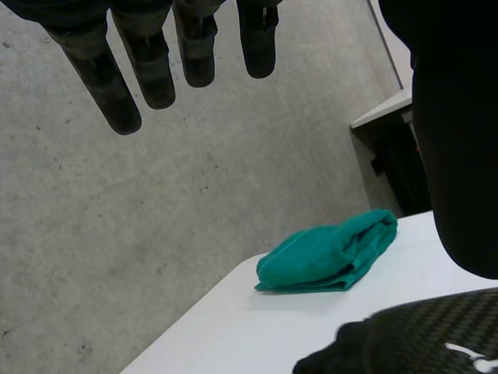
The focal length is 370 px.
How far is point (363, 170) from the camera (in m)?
1.698
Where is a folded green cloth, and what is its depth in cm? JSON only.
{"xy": [330, 256], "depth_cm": 54.0}
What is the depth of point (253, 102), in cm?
115.5
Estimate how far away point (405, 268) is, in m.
0.521
